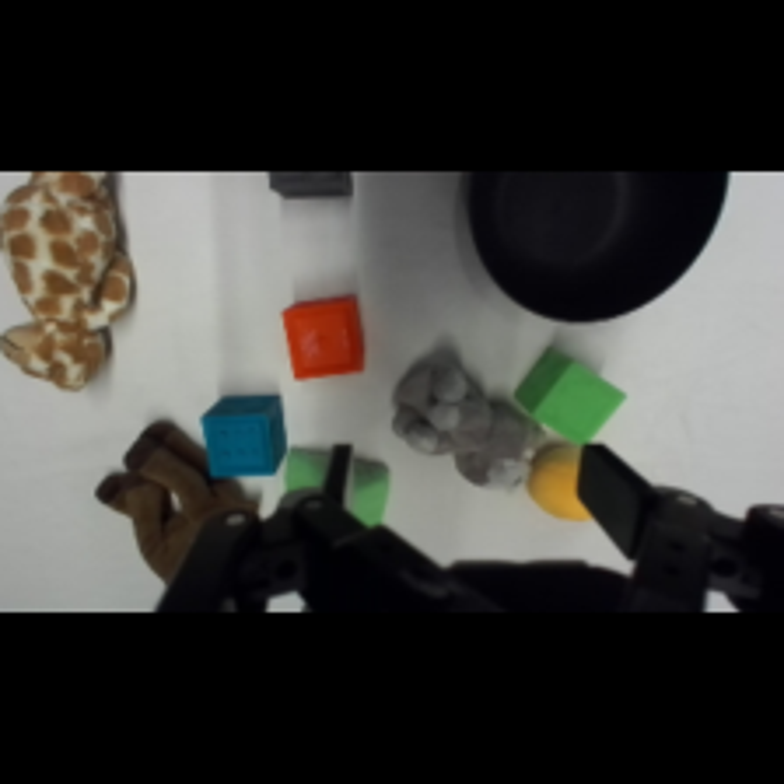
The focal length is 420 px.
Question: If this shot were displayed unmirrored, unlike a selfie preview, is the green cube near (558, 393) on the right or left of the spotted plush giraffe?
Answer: right

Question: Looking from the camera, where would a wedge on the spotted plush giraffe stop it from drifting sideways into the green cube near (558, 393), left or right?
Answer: right

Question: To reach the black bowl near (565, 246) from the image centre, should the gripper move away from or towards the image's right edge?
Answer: towards

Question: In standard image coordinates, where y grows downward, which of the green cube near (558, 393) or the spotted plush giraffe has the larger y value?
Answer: the green cube

